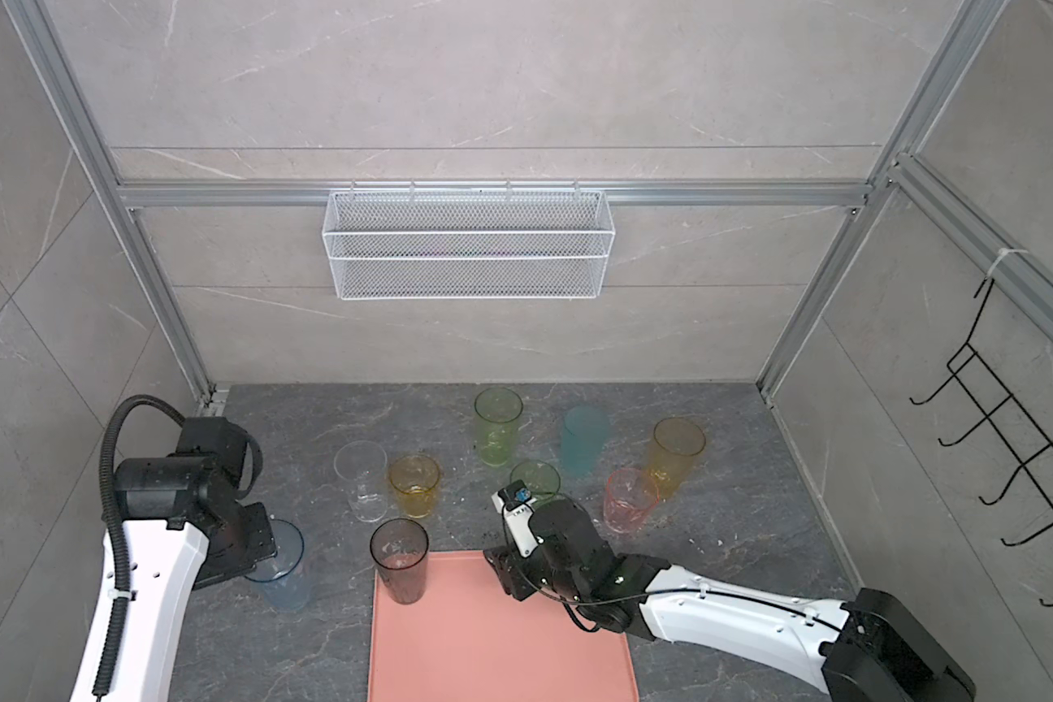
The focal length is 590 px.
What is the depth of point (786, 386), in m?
1.253
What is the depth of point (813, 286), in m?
1.084
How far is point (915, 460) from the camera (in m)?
0.899
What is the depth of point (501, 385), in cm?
124.4
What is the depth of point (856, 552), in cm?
104.7
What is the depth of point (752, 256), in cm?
104.6
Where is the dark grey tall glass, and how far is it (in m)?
(394, 541), 0.841 m
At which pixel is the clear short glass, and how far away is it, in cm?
(361, 465), 110.7 cm
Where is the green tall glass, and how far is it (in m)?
(497, 417), 1.000 m
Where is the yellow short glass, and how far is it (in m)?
(415, 484), 1.079 m
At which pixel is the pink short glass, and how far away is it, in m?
(629, 501), 1.033 m
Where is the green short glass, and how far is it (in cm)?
(541, 479), 100.8 cm
